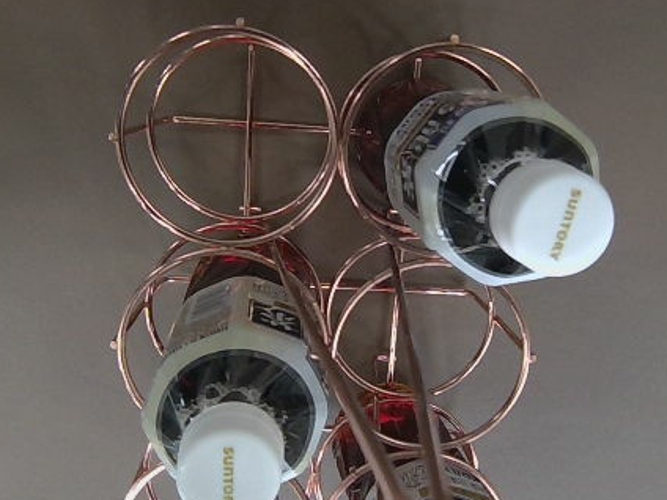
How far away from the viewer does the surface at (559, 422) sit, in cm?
About 44.6 centimetres.

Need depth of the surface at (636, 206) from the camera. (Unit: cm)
It's roughly 41.4 centimetres from the lens.

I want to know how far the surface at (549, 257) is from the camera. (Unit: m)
About 0.206 metres.

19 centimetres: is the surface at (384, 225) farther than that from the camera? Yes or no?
yes

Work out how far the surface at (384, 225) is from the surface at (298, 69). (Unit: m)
0.097 metres or so.

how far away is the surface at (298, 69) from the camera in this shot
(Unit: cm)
About 39.5 centimetres.

